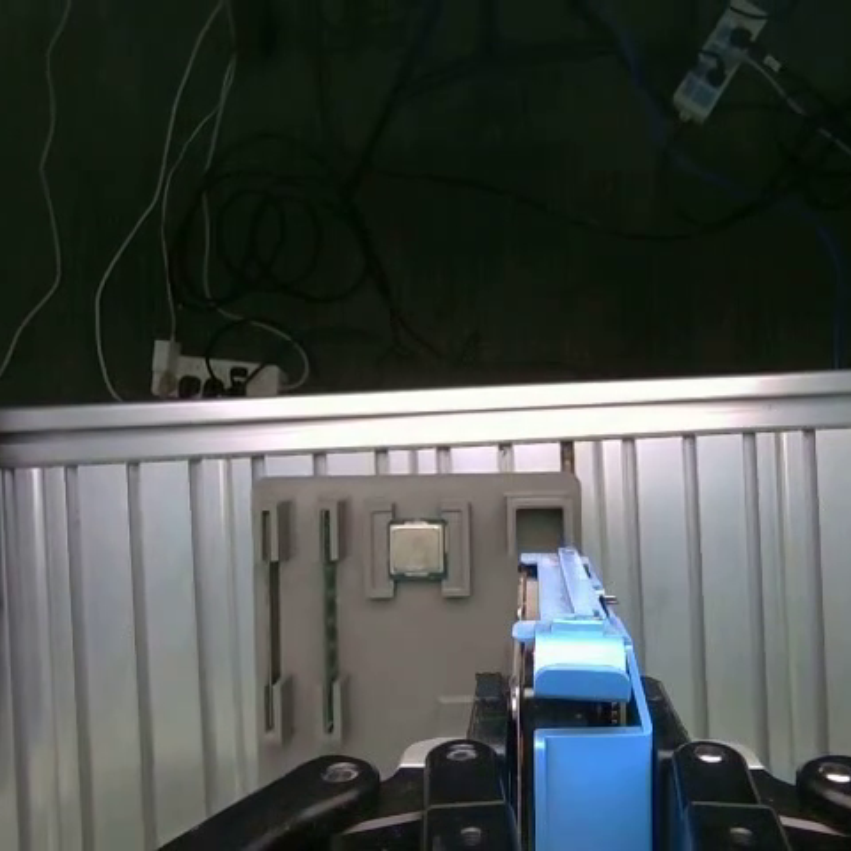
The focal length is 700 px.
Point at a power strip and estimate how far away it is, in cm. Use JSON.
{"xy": [171, 364], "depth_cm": 125.4}
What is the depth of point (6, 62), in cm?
128.4
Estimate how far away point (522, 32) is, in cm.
128.5
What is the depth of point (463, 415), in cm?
45.5
